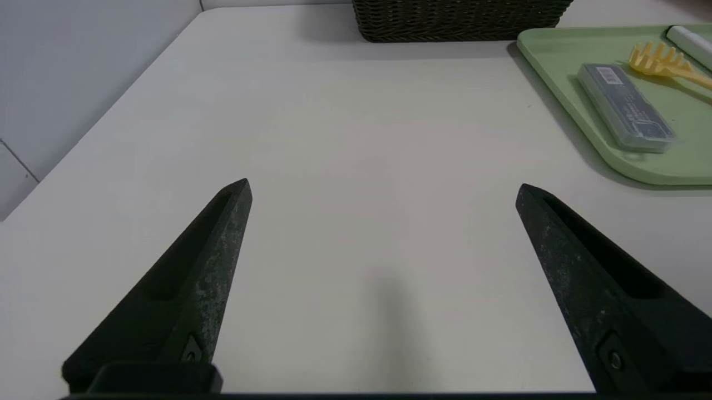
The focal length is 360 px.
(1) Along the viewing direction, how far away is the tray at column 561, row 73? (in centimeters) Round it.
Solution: It's about 36 centimeters away.
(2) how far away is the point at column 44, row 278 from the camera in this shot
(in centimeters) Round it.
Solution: 21 centimeters or so.
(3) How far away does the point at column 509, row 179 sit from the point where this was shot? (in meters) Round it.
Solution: About 0.26 meters.
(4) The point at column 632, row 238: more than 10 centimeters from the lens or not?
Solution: yep
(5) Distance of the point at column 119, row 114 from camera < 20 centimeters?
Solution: nope
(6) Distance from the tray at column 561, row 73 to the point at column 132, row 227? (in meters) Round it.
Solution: I get 0.41 meters.
